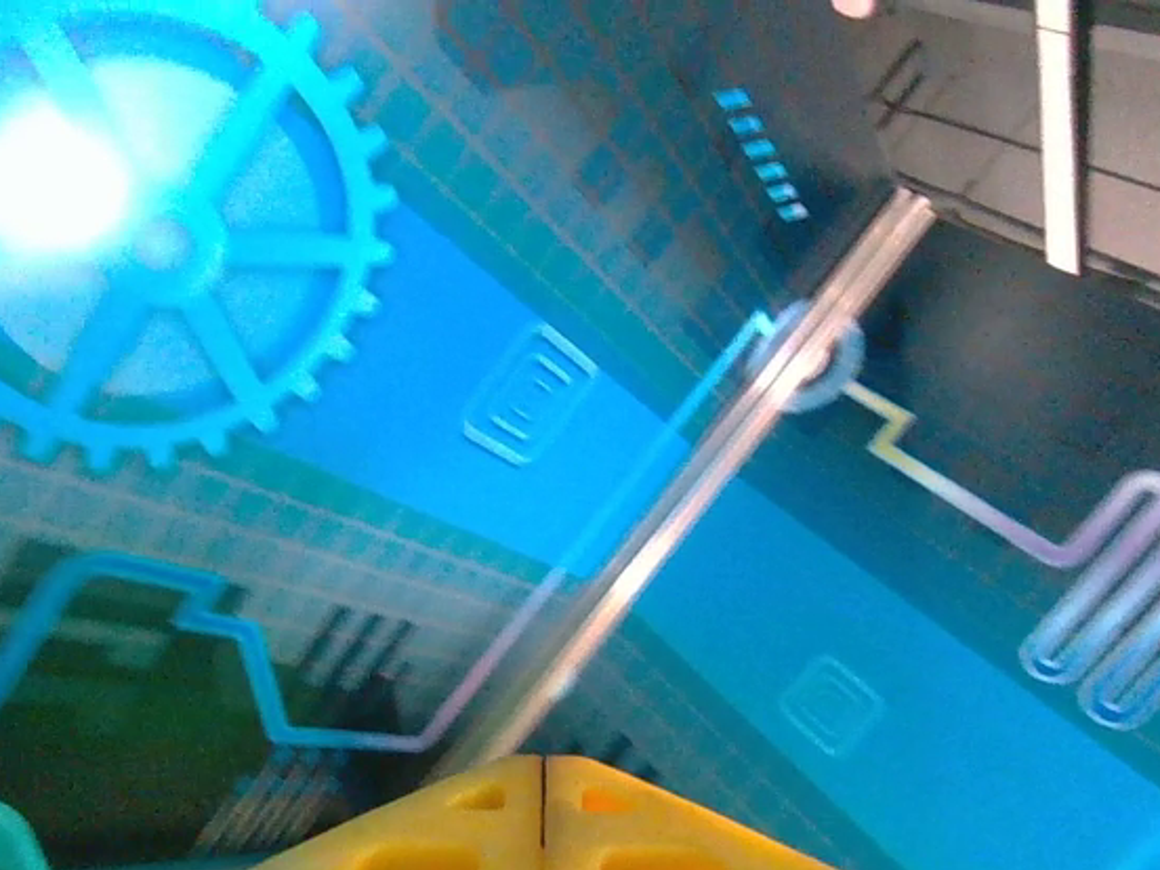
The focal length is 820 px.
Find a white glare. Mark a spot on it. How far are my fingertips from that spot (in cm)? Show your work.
Where the fingertips would meet: at (542, 803), depth ≈ 9.3 cm
White glare: at (49, 190), depth ≈ 40.1 cm
Forward = object depth - fingertip depth = 40.1 - 9.3 = 30.8 cm
Right of the fingertips ≈ -24.0 cm
Down from the fingertips ≈ -18.9 cm
Straight-line distance = √(forward² + right² + down²) = √(30.8² + (-24.0)² + (-18.9)²) = 43.4 cm
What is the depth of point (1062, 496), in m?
0.717
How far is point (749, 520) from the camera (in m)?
0.872
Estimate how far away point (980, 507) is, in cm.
75.1
